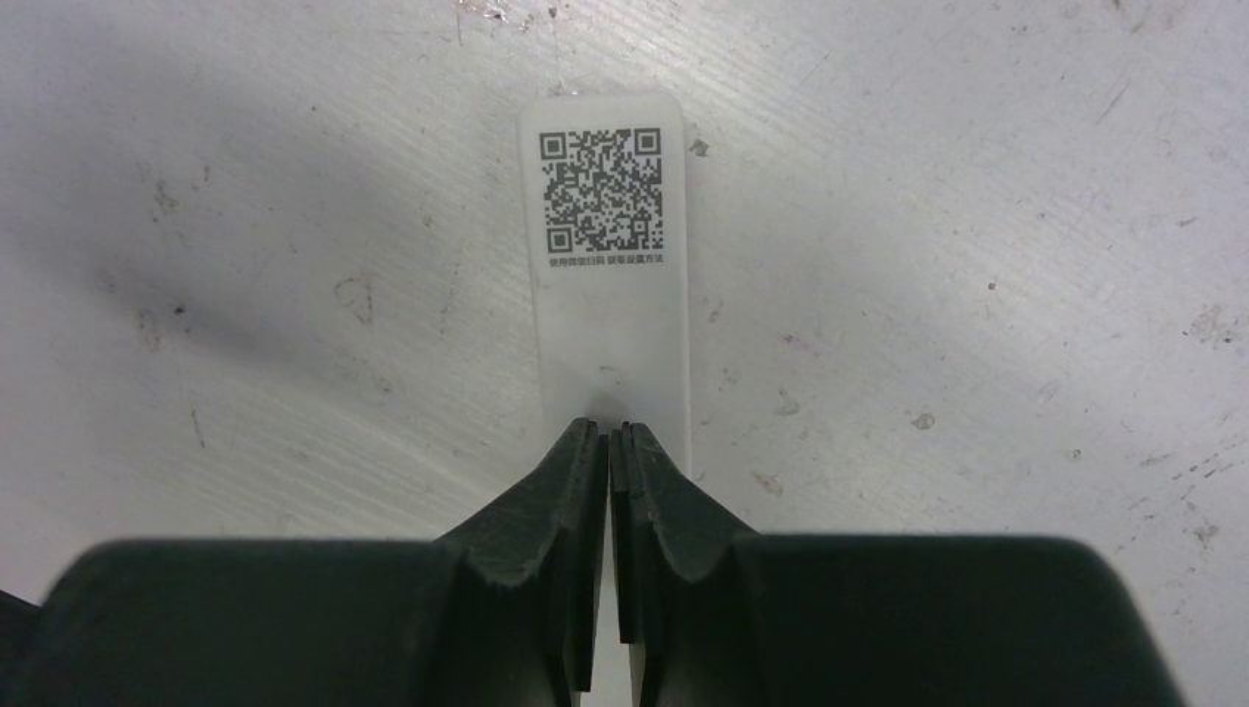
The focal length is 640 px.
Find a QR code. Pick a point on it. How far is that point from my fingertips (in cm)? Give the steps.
Where the fingertips would meet: pixel (606, 431), depth ~ 14.9 cm
QR code: pixel (600, 162), depth ~ 13.4 cm
Forward = object depth - fingertip depth = 13.4 - 14.9 = -1.5 cm
Right of the fingertips ~ -0.1 cm
Down from the fingertips ~ -5.8 cm
Straight-line distance = sqrt(forward**2 + right**2 + down**2) = sqrt((-1.5)**2 + (-0.1)**2 + (-5.8)**2) = 6.0 cm
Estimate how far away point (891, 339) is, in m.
0.165
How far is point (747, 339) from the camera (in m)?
0.166
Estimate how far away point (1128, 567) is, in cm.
18.4
